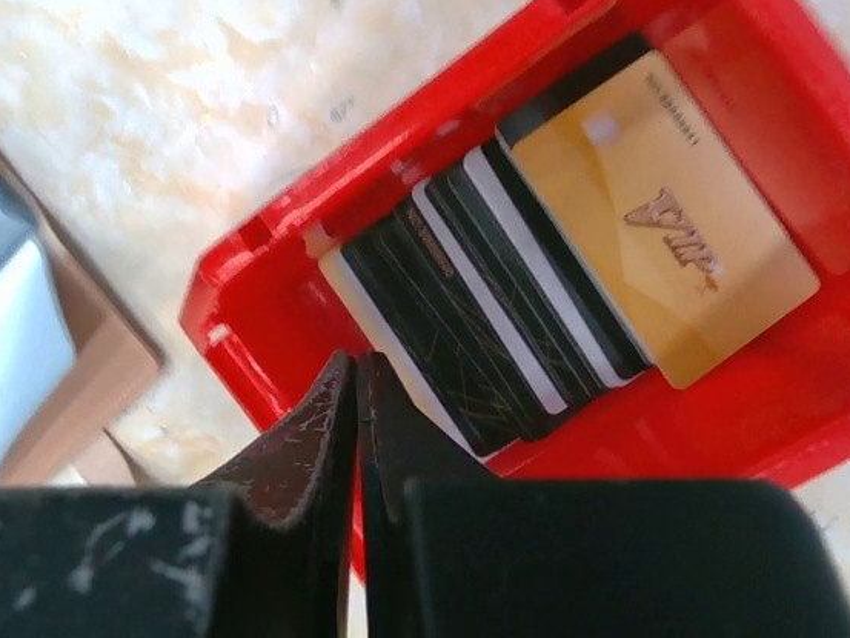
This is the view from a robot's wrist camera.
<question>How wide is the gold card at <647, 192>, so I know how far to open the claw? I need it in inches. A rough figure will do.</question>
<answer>approximately 2 inches</answer>
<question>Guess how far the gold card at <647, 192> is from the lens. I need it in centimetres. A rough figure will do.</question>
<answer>approximately 19 centimetres</answer>
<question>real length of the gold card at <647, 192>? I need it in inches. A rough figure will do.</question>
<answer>approximately 3 inches</answer>
